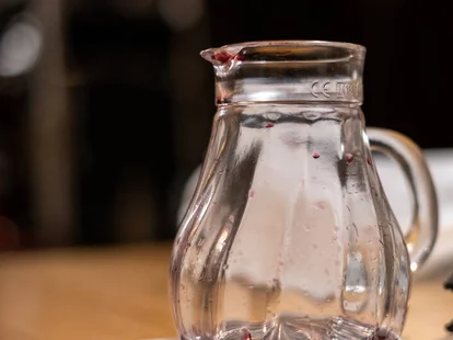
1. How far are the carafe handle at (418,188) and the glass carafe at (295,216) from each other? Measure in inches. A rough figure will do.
roughly 3 in
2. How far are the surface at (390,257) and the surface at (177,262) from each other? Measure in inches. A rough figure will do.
roughly 3 in
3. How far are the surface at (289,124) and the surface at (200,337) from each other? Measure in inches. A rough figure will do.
roughly 3 in
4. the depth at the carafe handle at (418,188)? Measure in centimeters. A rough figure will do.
Approximately 58 cm.
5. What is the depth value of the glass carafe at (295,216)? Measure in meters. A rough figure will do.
Maybe 0.52 m.
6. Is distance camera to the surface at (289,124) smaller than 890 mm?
Yes.
